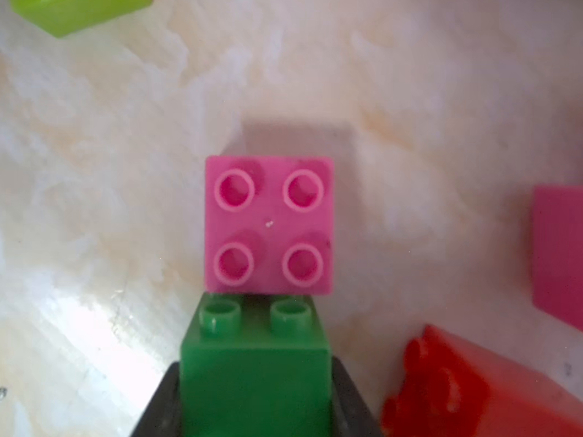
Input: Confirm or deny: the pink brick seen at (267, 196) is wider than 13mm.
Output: yes
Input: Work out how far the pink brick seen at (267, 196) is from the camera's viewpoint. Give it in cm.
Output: 8.9cm
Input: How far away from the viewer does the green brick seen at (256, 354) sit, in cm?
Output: 7.8cm
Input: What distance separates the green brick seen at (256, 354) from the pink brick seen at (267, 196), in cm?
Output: 3.3cm
